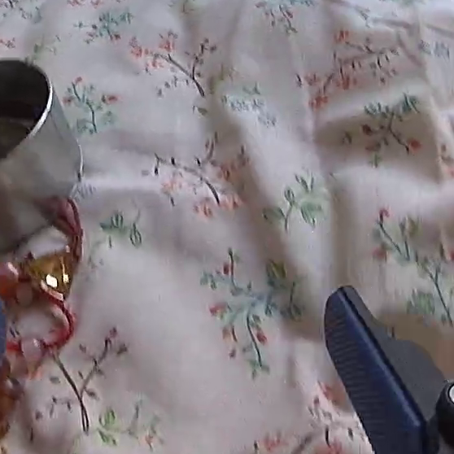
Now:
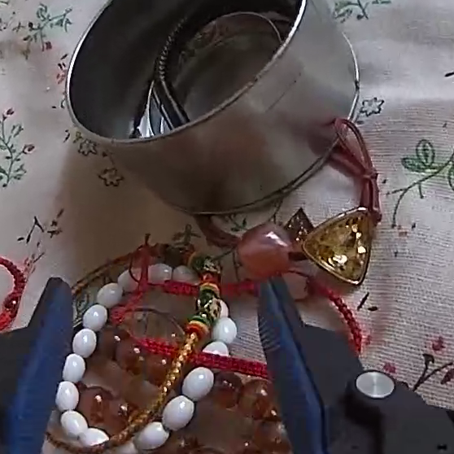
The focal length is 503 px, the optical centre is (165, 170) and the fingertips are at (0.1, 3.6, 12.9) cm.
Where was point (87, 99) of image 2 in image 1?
out of view
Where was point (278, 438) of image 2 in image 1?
[8, 390]
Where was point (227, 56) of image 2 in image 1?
out of view
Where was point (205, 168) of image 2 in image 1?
out of view
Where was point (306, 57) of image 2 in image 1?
[45, 156]
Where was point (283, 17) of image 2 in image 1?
[34, 126]
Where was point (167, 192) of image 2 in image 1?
out of view
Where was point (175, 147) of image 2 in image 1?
out of view
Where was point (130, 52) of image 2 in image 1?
out of view
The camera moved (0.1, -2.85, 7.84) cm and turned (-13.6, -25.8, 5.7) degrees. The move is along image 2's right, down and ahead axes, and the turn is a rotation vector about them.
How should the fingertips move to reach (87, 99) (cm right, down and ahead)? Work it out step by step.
Same point in image 1: out of view, so can't triangulate
Depth by eye ≈ 18.5 cm
Right of the camera = (x - centre x) * depth / focal length = (87 - 165) * 18.5 / 503 = -2.9 cm
Down from the camera = (y - centre y) * depth / focal length = (99 - 170) * 18.5 / 503 = -2.6 cm
Offset = (right, down, depth) - fingertips = (-2.9, -2.6, 18.5) - (0.1, 3.6, 12.9) = (-3.0, -6.2, 5.6) cm
If I closed now, would that point be between the fingertips? no
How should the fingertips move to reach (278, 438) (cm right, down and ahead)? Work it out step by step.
Same point in image 1: (8, 390)
Lens distortion: significant, but it mostly cancels in the depth
With the camera's turn undone = (8, 390) rotated by (13.6, 25.8, -5.7) degrees = (258, 256)
Disparity in y = 256 - 438 = -182 px
Pixels from centre = 256 - 170 = 86 px
Depth = (focal length * move down - pixels from centre * move ahead) / disparity = (503 * (-2.85) - 86 * 7.84) / (-182) = (-1433.55 - 674.24) / (-182) = -2107.79 / (-182) = 11.6 cm
Right of the camera ≈ 2.9 cm
Down from the camera ≈ 7.1 cm
Offset = (right, down, depth) - fingertips = (2.9, 7.1, 11.6) - (0.1, 3.6, 12.9) = (2.8, 3.5, -1.3) cm
If I closed now, would that point be between the fingertips? no
